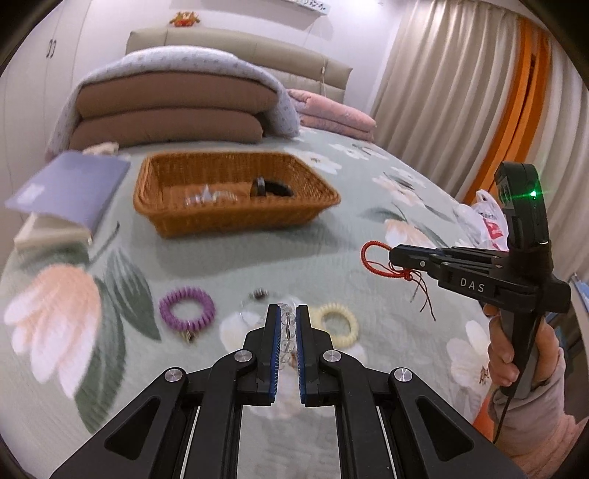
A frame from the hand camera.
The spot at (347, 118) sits 129.7 centimetres from the camera.
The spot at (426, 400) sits 5.3 centimetres from the camera.
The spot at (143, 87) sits 39.1 centimetres from the camera.
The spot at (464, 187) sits 134.1 centimetres from the camera.
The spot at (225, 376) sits 6.7 centimetres from the camera.
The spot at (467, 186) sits 131.7 centimetres from the camera.
